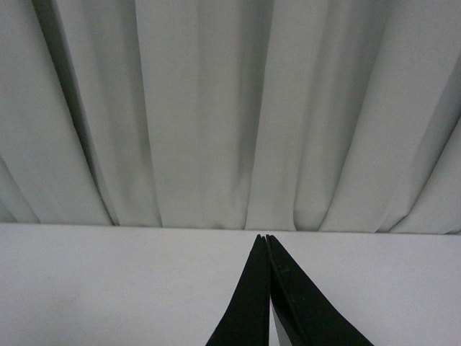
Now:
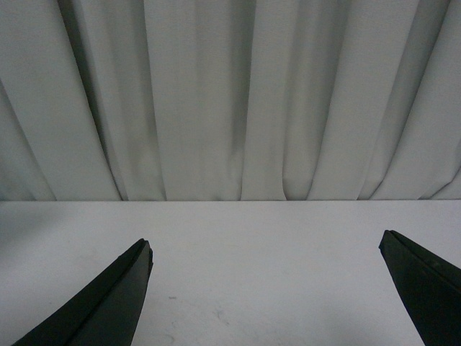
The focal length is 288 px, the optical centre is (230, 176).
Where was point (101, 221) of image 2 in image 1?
[88, 251]
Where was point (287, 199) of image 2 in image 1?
[296, 229]
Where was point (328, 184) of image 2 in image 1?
[344, 217]
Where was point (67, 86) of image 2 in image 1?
[46, 102]
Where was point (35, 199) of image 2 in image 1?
[16, 220]
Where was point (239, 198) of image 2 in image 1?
[243, 227]
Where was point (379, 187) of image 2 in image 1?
[402, 220]
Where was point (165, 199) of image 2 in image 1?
[160, 225]
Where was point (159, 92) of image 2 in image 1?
[154, 113]
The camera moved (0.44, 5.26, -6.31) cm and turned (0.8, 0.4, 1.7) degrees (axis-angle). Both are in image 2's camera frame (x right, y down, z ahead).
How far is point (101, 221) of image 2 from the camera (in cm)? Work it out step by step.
In image 1: (88, 251)
Lens distortion: small
With the camera's turn undone = (88, 251) rotated by (-0.8, -0.4, -1.7) degrees = (87, 260)
Parallax in y = 260 - 221 = 39 px
Pixels from centre = 260 - 176 = 84 px
Depth = (focal length * move down - pixels from centre * move ahead) / parallax = (288 * 5.26 - 84 * (-6.31)) / 39 = (1514.88 - (-530.04)) / 39 = 2044.92 / 39 = 52.4 cm
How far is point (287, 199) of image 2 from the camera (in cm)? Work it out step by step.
In image 1: (296, 229)
Lens distortion: small
With the camera's turn undone = (296, 229) rotated by (-0.8, -0.4, -1.7) degrees = (296, 231)
Parallax in y = 231 - 199 = 32 px
Pixels from centre = 231 - 176 = 55 px
Depth = (focal length * move down - pixels from centre * move ahead) / parallax = (288 * 5.26 - 55 * (-6.31)) / 32 = (1514.88 - (-347.05)) / 32 = 1861.93 / 32 = 58.2 cm
